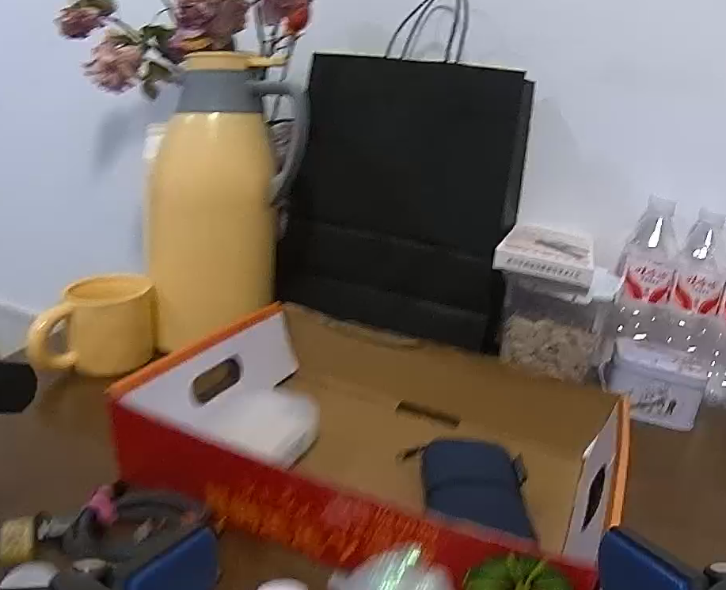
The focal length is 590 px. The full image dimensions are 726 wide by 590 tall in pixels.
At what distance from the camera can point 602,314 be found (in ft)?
1.852

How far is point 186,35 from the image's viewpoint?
0.576 m

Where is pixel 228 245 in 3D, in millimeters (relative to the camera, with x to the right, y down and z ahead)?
(-134, -51, 576)

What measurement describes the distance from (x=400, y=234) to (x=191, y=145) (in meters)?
0.243

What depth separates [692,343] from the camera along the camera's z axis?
0.601m

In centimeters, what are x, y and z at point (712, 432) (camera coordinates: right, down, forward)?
(38.0, 13.8, 54.6)

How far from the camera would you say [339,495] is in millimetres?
299

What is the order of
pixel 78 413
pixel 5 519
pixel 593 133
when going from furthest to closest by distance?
pixel 593 133 → pixel 78 413 → pixel 5 519

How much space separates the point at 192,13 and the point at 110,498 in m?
0.480

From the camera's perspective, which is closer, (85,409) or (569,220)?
(85,409)

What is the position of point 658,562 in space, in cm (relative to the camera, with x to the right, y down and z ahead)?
(5.7, 5.0, 9.4)

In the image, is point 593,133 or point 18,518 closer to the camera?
point 18,518

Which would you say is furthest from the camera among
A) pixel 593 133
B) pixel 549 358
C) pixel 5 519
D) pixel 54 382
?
pixel 593 133

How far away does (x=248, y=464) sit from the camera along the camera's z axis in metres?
0.322

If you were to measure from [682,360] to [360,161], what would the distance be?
415 mm

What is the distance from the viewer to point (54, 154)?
97.4 centimetres

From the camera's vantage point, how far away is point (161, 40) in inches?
26.44

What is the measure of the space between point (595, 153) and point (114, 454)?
0.597 meters

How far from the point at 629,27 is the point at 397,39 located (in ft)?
0.934

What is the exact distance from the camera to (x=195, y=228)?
56.5 cm

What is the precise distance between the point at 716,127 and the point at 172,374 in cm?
63.1

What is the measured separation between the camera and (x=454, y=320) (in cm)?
63.5

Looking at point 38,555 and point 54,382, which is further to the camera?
point 54,382
